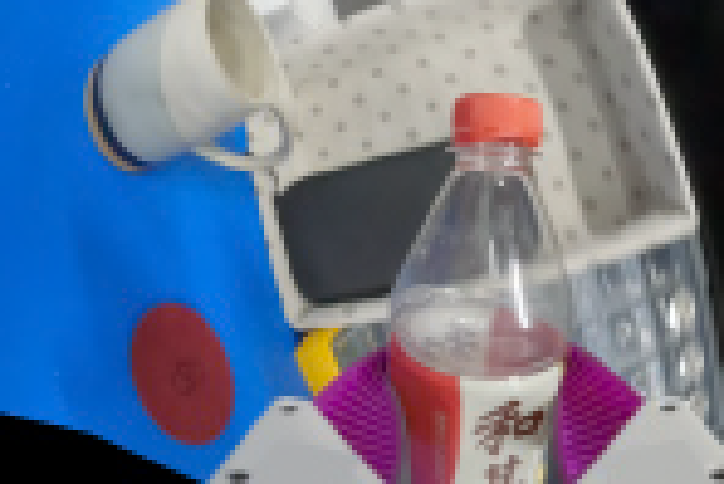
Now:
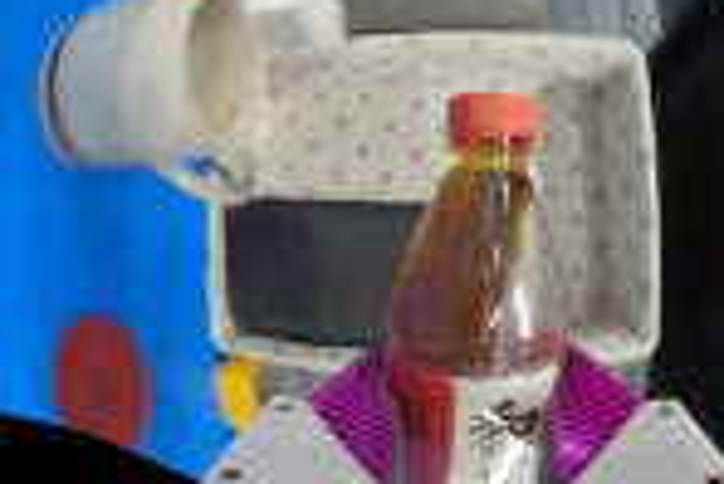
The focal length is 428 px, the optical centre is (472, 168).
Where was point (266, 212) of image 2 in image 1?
[312, 189]
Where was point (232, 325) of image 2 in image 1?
[303, 302]
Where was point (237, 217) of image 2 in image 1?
[286, 201]
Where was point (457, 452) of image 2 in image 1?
moved
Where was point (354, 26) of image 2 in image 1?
[346, 10]
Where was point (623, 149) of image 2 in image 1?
[614, 47]
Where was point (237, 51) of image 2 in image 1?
[250, 39]
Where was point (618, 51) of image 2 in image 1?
out of view
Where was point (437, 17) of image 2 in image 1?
out of view
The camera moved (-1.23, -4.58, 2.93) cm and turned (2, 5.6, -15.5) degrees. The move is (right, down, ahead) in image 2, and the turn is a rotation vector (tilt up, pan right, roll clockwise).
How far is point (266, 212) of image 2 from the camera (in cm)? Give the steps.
In image 1: (312, 189)
Lens distortion: too large to triangulate
Depth ≈ 29.5 cm
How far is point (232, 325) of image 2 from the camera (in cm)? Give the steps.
In image 1: (303, 302)
Lens distortion: too large to triangulate
Depth ≈ 28.8 cm
